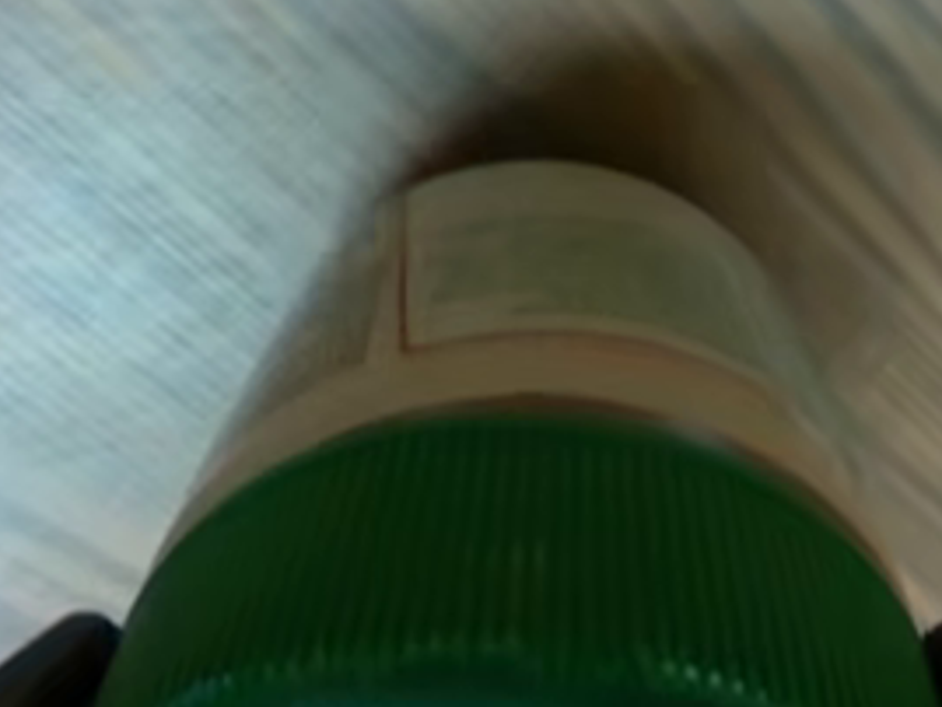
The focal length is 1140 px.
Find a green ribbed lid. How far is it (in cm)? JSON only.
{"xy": [523, 656], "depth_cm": 6.3}
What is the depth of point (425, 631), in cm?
6.3
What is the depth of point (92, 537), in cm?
17.9
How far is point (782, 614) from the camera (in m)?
0.070
